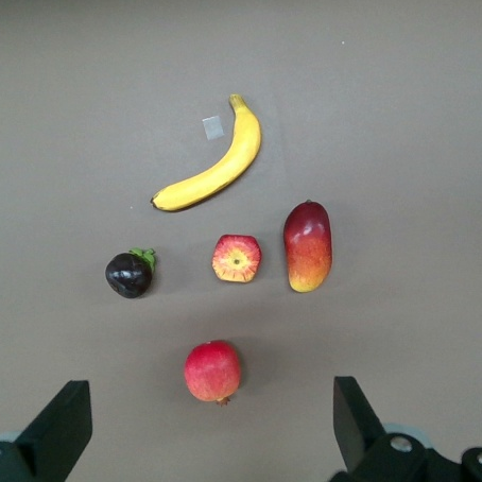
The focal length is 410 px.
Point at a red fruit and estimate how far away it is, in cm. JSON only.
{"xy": [212, 364], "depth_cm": 53.3}
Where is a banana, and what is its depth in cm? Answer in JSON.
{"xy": [191, 190], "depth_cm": 55.5}
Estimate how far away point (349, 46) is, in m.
0.566
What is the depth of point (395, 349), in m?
0.596
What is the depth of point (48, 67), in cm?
57.1
